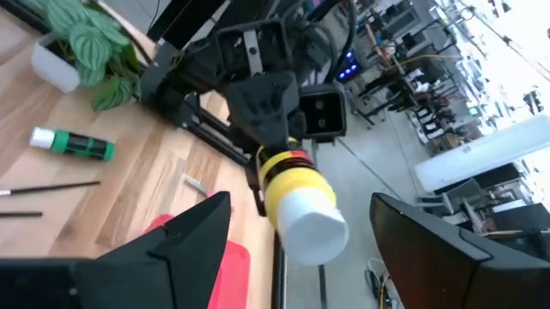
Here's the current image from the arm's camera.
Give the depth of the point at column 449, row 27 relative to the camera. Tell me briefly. 479.4 centimetres.
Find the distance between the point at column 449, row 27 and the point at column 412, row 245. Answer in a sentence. My estimate is 601.6 centimetres.
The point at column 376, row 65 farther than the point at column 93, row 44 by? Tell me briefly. Just about 464.9 centimetres.
